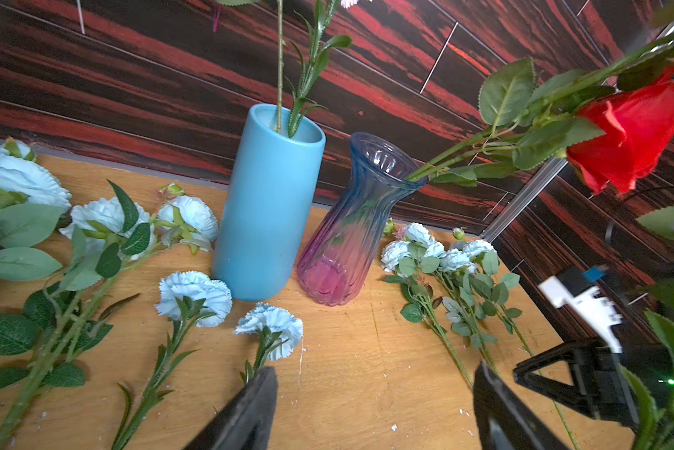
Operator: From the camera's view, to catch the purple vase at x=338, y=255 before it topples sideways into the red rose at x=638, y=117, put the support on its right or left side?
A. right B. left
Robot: A.
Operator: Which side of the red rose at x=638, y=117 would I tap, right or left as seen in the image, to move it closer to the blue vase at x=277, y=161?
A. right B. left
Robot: A.
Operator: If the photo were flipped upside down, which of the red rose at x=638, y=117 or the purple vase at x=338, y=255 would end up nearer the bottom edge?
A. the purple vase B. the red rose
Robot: B.
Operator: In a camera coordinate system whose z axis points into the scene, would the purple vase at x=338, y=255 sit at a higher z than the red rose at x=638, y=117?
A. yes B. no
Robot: A.
